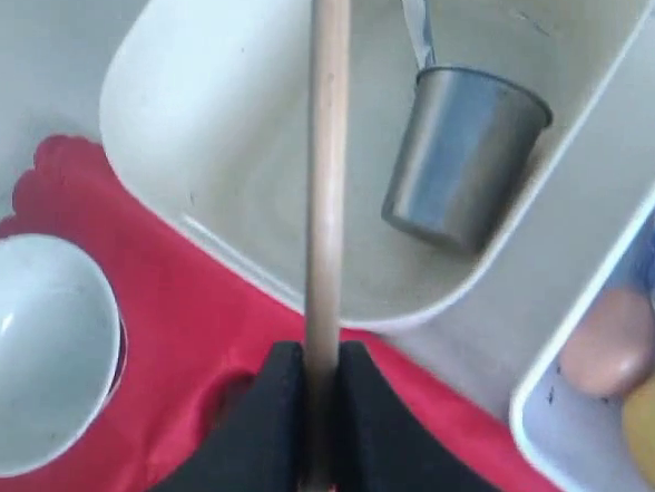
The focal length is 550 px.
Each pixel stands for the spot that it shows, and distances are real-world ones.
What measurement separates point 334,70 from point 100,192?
12.63 inches

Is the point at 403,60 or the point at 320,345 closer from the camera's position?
the point at 320,345

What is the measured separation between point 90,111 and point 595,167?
1.130 feet

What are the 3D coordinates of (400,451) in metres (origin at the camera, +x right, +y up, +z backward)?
(0.010, -0.028, -0.077)

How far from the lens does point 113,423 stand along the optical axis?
338mm

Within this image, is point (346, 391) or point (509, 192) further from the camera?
point (509, 192)

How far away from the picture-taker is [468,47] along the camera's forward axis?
357 mm

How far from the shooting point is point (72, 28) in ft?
1.39

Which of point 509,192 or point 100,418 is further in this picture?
point 100,418

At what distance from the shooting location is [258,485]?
6.7 centimetres

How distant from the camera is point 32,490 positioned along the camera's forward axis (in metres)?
0.34

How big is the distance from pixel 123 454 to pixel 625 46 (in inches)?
12.98

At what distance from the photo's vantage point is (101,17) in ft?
1.38

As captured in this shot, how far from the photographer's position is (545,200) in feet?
1.08

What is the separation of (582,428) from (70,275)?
308 mm

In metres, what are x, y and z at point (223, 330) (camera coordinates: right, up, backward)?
(-0.064, -0.052, -0.338)

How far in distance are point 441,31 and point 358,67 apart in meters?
0.06

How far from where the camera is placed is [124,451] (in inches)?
13.12

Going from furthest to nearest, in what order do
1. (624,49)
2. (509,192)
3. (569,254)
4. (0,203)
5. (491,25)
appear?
(0,203) → (491,25) → (569,254) → (509,192) → (624,49)

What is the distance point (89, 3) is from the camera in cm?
42.5

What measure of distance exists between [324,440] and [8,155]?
40.0cm

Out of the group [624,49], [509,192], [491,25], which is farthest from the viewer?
[491,25]

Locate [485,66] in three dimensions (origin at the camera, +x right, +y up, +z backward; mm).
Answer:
(101, 115, -352)
